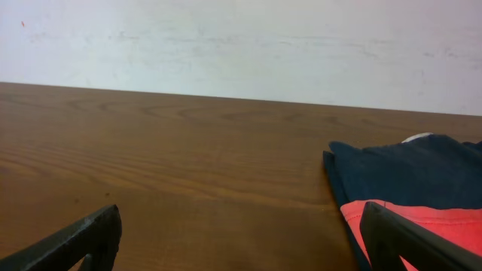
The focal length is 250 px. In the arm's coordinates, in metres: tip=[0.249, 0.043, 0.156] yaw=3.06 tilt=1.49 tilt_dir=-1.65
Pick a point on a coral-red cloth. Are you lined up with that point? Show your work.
Coral-red cloth: at (454, 223)
Going straight down, the gripper lands: below the image
Offset right in the image ≈ 0.229 m
Offset up in the image ≈ 0.118 m
Image right, in the arm's axes = (cos(yaw), sin(yaw)) = (cos(3.06), sin(3.06)) = (-0.997, 0.082)
Image up, in the arm's axes = (-sin(yaw), cos(yaw)) = (-0.082, -0.997)
Move = offset right × image right + offset up × image up = 0.229 × (-0.997, 0.082) + 0.118 × (-0.082, -0.997) = (-0.238, -0.099) m
Target = tip + move = (0.249, 0.043) + (-0.238, -0.099) = (0.011, -0.056) m
Length of the move = √((-0.238)² + (-0.099)²) = 0.258 m
Lined up (within 0.02 m)? 0.258 ≥ 0.02, so no
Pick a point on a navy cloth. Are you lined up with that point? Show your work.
Navy cloth: at (422, 172)
Going straight down, the gripper lands: below the image
Offset right in the image ≈ 0.237 m
Offset up in the image ≈ 0.188 m
Image right, in the arm's axes = (cos(yaw), sin(yaw)) = (cos(3.06), sin(3.06)) = (-0.997, 0.082)
Image up, in the arm's axes = (-sin(yaw), cos(yaw)) = (-0.082, -0.997)
Move = offset right × image right + offset up × image up = 0.237 × (-0.997, 0.082) + 0.188 × (-0.082, -0.997) = (-0.252, -0.168) m
Target = tip + move = (0.249, 0.043) + (-0.252, -0.168) = (-0.003, -0.125) m
Length of the move = √((-0.252)² + (-0.168)²) = 0.303 m
Lined up (within 0.02 m)? 0.303 ≥ 0.02, so no
